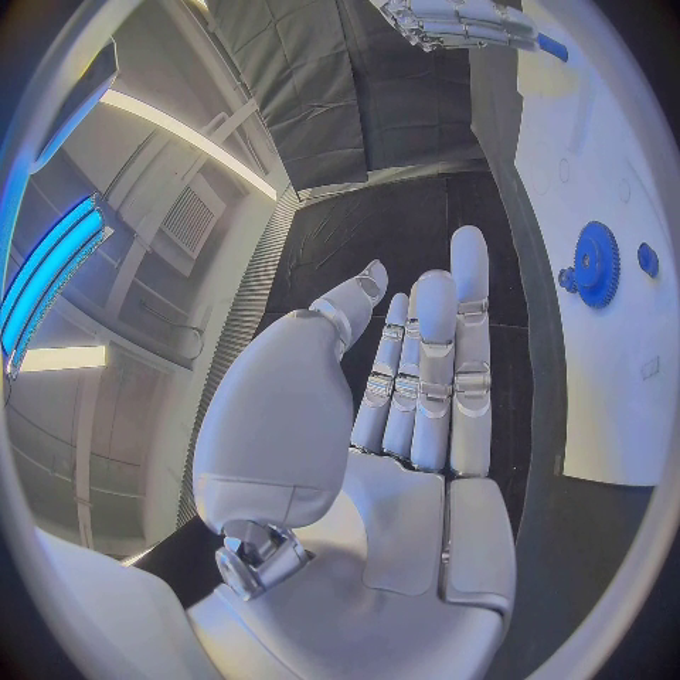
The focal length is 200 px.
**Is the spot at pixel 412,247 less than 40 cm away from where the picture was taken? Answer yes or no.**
no

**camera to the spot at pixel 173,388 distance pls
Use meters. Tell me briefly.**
From where the picture was taken, the spot at pixel 173,388 is about 1.188 m away.

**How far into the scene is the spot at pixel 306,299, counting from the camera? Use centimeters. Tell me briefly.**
The spot at pixel 306,299 lies at roughly 96.4 cm from the camera.

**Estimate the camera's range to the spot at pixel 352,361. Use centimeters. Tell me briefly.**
In camera coordinates, the spot at pixel 352,361 has a depth of 74.5 cm.

